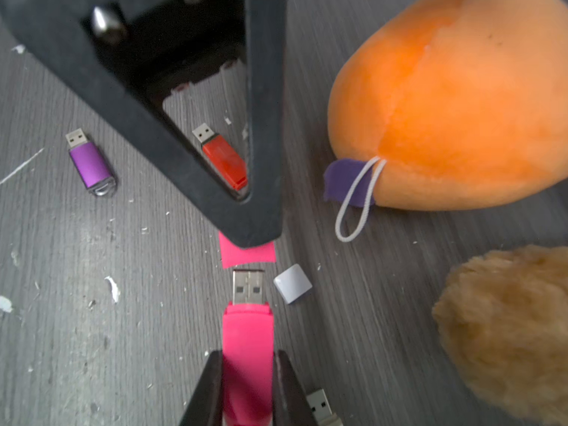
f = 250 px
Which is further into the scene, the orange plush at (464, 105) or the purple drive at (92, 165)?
The purple drive is deeper.
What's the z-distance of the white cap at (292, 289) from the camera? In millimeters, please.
The depth is 148mm.
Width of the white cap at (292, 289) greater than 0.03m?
no
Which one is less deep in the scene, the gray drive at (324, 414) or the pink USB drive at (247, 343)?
The pink USB drive is nearer the lens.
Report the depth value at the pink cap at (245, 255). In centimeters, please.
I'd estimate 8.3cm.
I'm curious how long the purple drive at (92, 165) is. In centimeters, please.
I'd put the purple drive at (92, 165) at 5.1cm.
